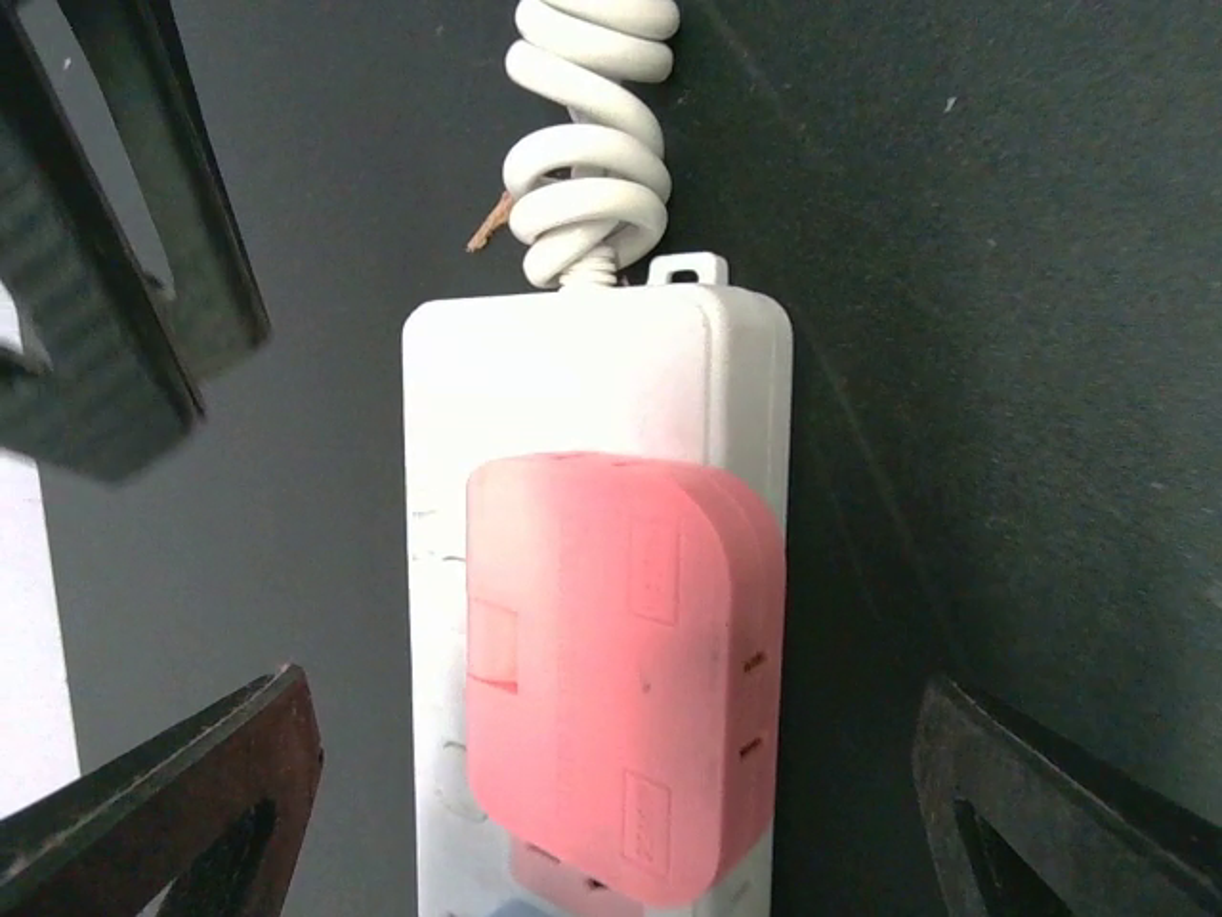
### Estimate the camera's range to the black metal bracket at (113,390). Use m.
~0.085 meters.

